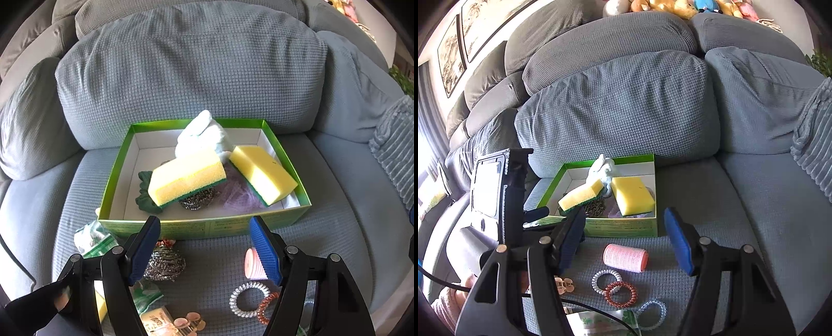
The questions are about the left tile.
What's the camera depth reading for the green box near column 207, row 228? 17.9 cm
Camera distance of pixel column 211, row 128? 24.3 cm
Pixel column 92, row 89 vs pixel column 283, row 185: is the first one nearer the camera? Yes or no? No
